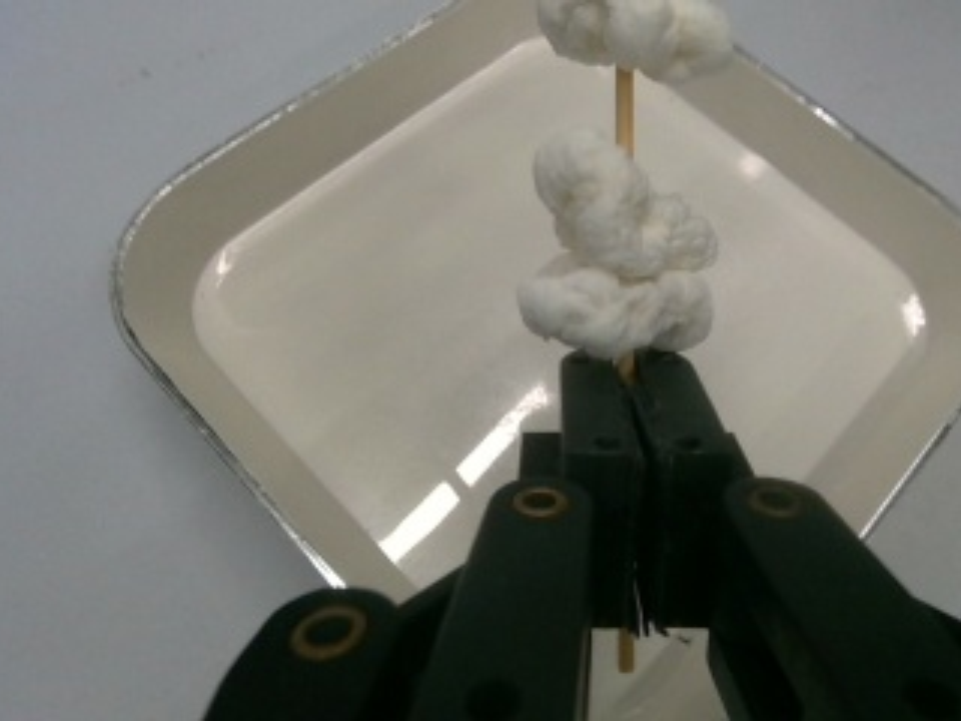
Operator: i need the depth for the white tray at column 325, row 262
Robot: 15.1 cm
Operator: Please compute the straight-line distance between the white cotton wad at column 629, row 229 and the white tray at column 325, row 262.
Robot: 8.5 cm
Operator: Give me a length estimate for the white cotton wad at column 629, row 229.
Robot: 2.8 cm
Operator: Tell me the width of the white cotton wad at column 629, row 229 in the real world.
Robot: 1.6 cm
